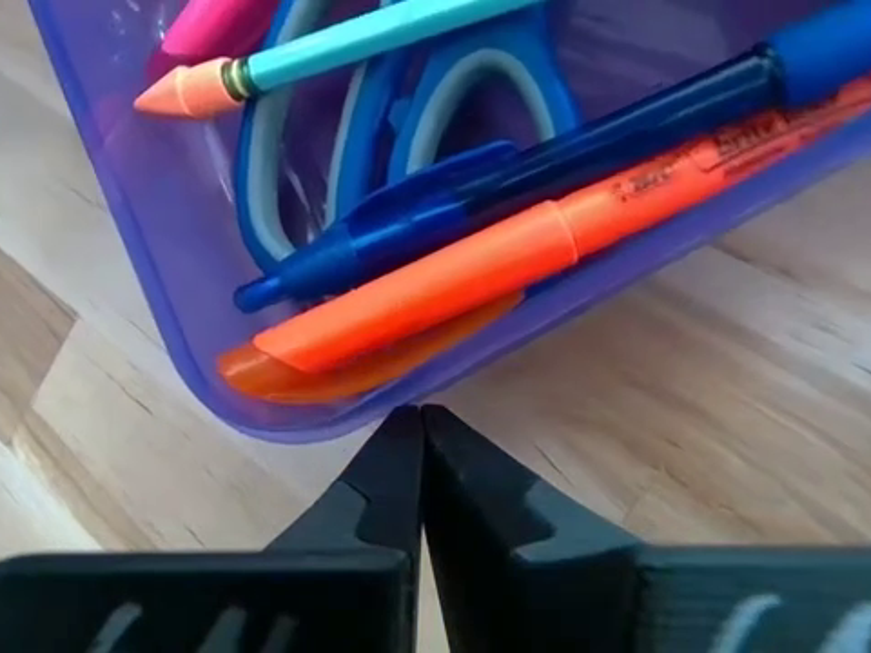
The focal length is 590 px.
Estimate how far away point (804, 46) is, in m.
0.088
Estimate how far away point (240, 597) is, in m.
0.034
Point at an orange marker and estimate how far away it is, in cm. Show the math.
Location: (536, 243)
Edges: (571, 194), (597, 250)
Span in the image = sqrt((597 - 571)^2 + (250 - 194)^2) = 62 px
True span: about 1.0 cm
Depth = focal length * true span / span in the image = 590 * 1.0 / 62 = 9.5 cm
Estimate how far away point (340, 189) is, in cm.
11.8
